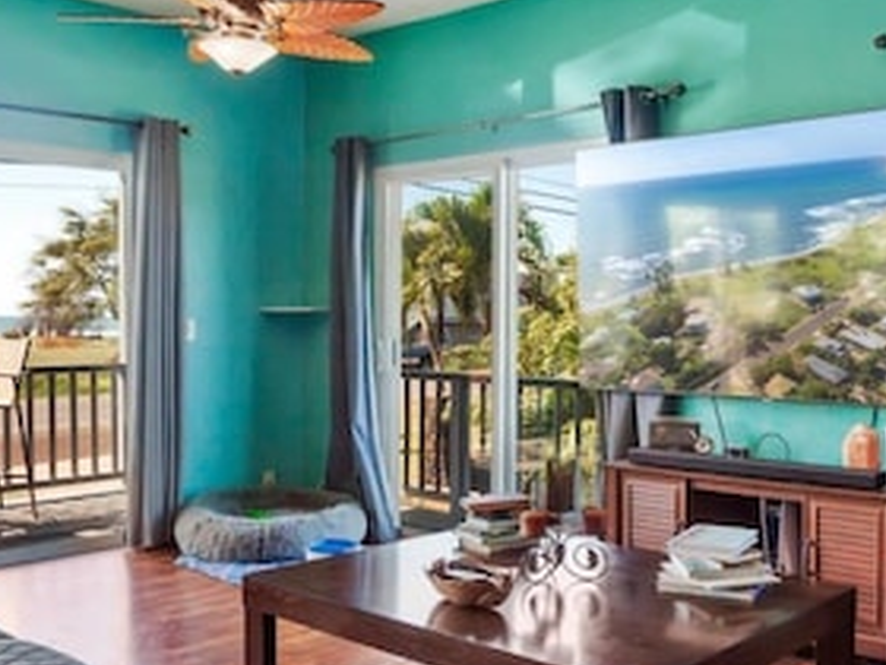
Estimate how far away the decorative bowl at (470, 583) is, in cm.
272.3
